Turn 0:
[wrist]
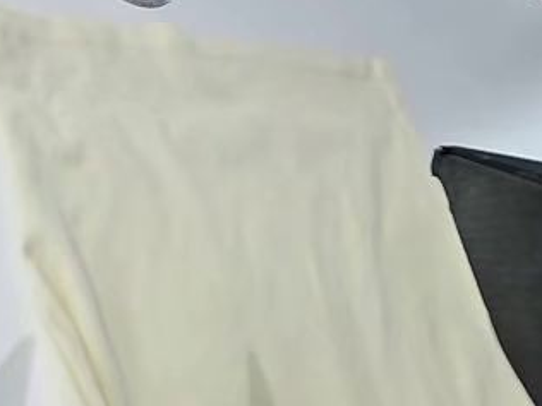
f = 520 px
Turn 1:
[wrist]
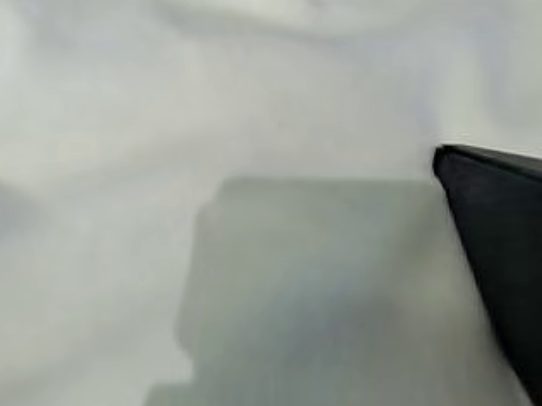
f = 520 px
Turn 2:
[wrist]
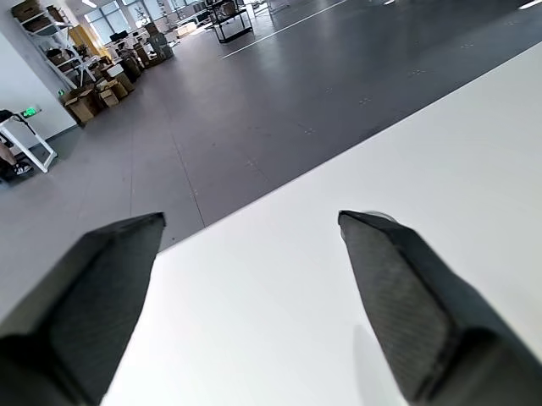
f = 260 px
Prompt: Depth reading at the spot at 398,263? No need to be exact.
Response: 62 mm

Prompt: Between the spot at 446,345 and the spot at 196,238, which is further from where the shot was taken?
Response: The spot at 196,238

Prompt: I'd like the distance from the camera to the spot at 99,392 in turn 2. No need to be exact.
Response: 62 mm

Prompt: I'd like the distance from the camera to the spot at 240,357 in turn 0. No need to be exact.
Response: 259 mm

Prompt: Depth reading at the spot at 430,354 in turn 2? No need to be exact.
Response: 55 mm

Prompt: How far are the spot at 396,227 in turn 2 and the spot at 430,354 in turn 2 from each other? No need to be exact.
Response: 31 mm

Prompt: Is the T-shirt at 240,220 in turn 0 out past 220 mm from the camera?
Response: Yes

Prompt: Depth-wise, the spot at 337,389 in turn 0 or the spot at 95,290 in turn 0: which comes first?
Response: The spot at 95,290 in turn 0

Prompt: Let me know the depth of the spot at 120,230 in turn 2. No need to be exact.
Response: 73 mm

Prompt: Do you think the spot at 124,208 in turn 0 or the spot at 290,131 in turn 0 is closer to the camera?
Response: The spot at 124,208 in turn 0

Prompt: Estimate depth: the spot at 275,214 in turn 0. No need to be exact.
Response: 313 mm

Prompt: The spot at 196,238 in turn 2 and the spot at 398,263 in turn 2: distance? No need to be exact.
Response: 367 mm

